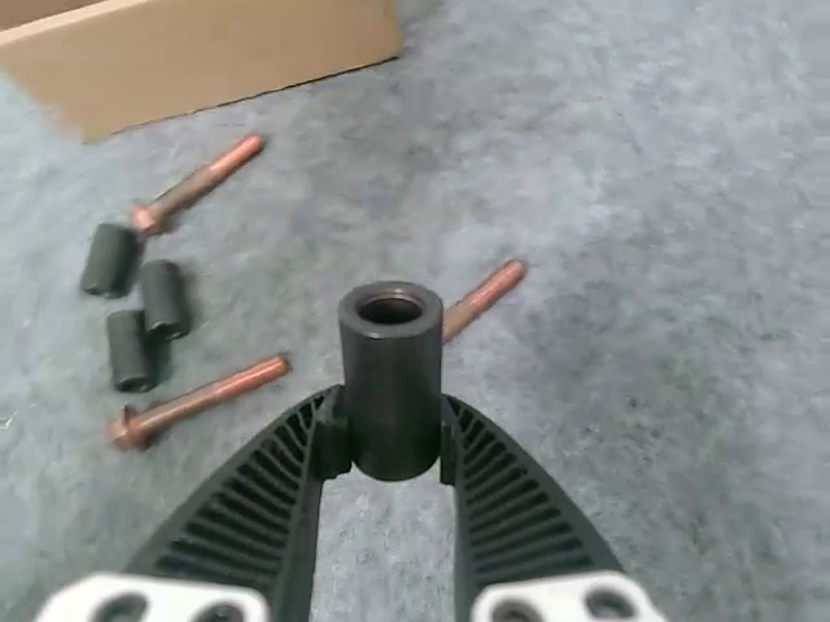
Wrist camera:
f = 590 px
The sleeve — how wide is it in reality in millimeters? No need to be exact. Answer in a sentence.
The sleeve is approximately 19 millimetres in width.
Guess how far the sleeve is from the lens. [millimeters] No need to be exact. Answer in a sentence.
Along the camera's viewing axis, the sleeve is 107 millimetres out.
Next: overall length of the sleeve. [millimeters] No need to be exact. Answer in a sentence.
The real-world length of the sleeve comes to approximately 42 millimetres.
